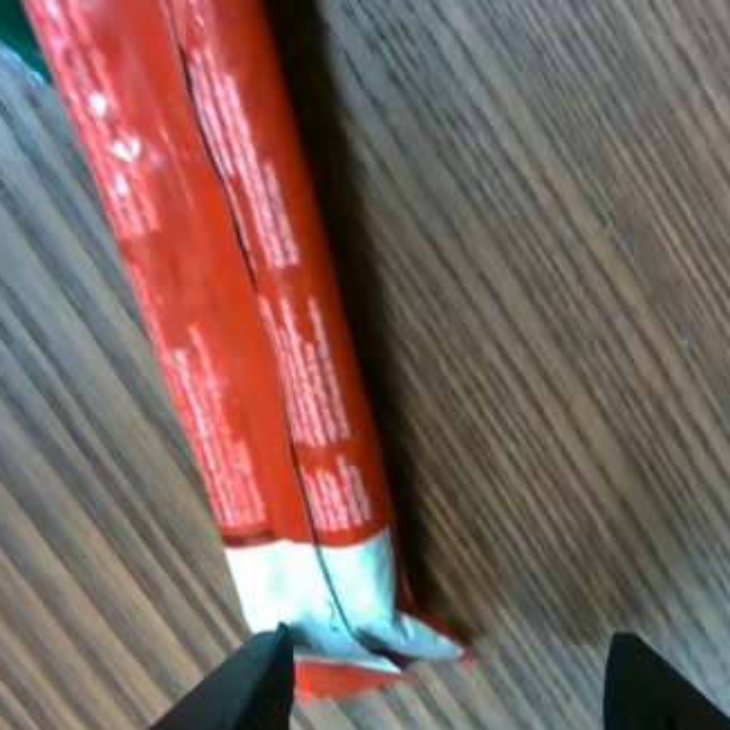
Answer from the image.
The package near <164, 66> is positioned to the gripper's left.
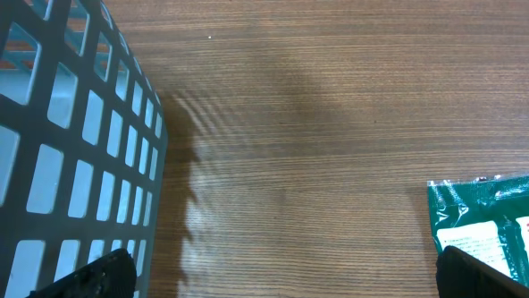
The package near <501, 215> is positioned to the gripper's right.
